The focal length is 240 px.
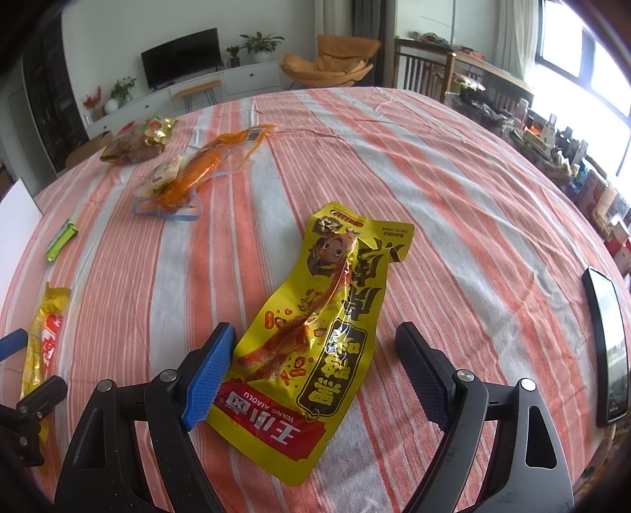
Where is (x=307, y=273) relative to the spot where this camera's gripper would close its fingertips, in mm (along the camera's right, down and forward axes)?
(-4, -30, 16)

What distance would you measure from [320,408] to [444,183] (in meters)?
0.225

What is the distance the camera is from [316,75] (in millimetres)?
1343

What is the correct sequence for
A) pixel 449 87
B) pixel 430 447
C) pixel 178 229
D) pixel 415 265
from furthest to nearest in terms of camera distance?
pixel 449 87 > pixel 178 229 > pixel 415 265 > pixel 430 447

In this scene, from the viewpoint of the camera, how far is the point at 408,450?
0.085m

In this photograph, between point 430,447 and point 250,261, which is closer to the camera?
point 430,447

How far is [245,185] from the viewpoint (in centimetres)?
20.8

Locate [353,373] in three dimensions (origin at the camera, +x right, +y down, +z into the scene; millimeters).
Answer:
(21, 56, 111)

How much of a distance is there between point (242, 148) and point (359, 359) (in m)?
0.241

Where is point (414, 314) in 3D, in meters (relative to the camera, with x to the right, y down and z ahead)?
(0.059, 0.031, 0.131)

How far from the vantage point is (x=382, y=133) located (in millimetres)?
280

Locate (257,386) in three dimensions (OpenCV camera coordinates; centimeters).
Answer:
(-2.7, 6.1, 10.7)

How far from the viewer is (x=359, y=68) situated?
1321 millimetres

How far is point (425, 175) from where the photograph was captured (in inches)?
8.62

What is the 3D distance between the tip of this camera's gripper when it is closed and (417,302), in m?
0.063

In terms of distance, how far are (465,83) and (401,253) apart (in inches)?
76.13

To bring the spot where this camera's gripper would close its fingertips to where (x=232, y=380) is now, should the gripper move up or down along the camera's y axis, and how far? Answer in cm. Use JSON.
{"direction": "down", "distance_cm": 2.4}

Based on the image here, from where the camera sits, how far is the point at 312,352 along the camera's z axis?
0.380 feet

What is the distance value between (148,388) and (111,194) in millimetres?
290

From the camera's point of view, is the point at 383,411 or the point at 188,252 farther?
the point at 188,252

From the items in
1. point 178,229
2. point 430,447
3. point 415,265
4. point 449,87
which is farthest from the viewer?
point 449,87

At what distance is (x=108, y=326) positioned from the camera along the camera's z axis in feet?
0.398

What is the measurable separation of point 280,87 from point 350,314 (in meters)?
2.828

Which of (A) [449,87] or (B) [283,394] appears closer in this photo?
(B) [283,394]

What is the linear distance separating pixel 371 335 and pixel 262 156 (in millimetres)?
211

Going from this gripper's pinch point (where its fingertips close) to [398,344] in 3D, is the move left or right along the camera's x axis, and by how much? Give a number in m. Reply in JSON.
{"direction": "right", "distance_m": 0.042}

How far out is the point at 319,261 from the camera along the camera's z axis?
0.147 metres
